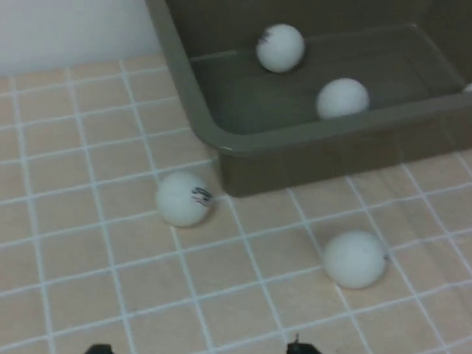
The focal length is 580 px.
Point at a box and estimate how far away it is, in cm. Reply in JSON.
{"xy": [415, 47], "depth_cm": 54.7}
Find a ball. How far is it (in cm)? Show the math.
Location: (280, 46)
Edge pixels: (256, 48), (304, 48)
Size in pixels = 304 - 256 = 48 px
Physical size: about 4.1 cm
Depth = focal length * physical size / size in pixels = 580 * 4.1 / 48 = 49.5 cm
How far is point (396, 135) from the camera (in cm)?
40.0
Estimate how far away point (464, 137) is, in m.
0.444
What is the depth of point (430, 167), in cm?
46.1
